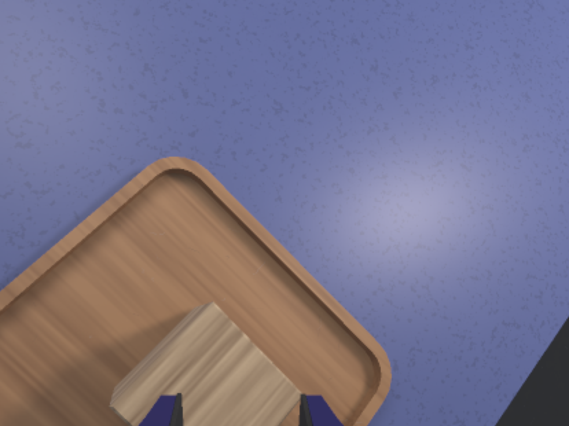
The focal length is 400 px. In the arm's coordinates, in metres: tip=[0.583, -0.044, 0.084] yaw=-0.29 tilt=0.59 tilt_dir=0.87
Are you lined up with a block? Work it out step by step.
Block: at (213, 397)
Spot straight below the gripper: (209, 386)
Gap right in the picture ≈ 0.002 m
Gap up in the picture ≈ -0.004 m
Picture right, in the arm's axes = (cos(yaw), sin(yaw)) = (cos(-0.29), sin(-0.29)) = (0.958, -0.286)
Picture up, in the arm's axes = (-sin(yaw), cos(yaw)) = (0.286, 0.958)
Move = gap right × picture right + gap up × picture up = 0.002 × (0.958, -0.286) + (-0.004) × (0.286, 0.958) = (0.001, -0.004) m
Goal = tip + move = (0.583, -0.044) + (0.001, -0.004) = (0.584, -0.048) m
Distance to move = √(0.001² + (-0.004)²) = 0.004 m
Lined up (within 0.02 m)? 0.004 < 0.02, so yes
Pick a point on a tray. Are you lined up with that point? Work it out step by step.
Tray: at (103, 322)
Spot straight below the gripper: (209, 386)
Gap right in the picture ≈ -0.042 m
Gap up in the picture ≈ 0.024 m
Picture right, in the arm's axes = (cos(yaw), sin(yaw)) = (cos(-0.29), sin(-0.29)) = (0.958, -0.286)
Picture up, in the arm's axes = (-sin(yaw), cos(yaw)) = (0.286, 0.958)
Move = gap right × picture right + gap up × picture up = -0.042 × (0.958, -0.286) + 0.024 × (0.286, 0.958) = (-0.033, 0.035) m
Goal = tip + move = (0.583, -0.044) + (-0.033, 0.035) = (0.550, -0.009) m
Distance to move = √((-0.033)² + 0.035²) = 0.048 m
Lined up (within 0.02 m)? 0.048 ≥ 0.02, so no
